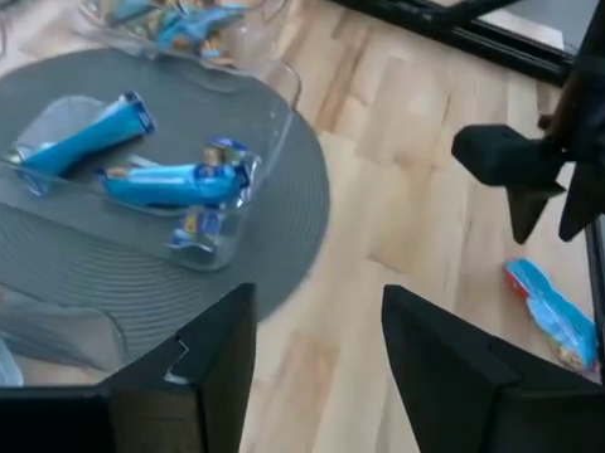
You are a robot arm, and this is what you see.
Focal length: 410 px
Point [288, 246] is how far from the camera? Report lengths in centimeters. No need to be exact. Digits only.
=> 37
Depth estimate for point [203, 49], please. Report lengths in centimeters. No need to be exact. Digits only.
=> 48
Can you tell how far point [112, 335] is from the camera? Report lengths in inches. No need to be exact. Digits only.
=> 12
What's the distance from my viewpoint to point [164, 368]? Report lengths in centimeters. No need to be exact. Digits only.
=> 6
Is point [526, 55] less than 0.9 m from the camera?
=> Yes
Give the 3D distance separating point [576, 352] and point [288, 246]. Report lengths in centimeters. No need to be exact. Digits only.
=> 27
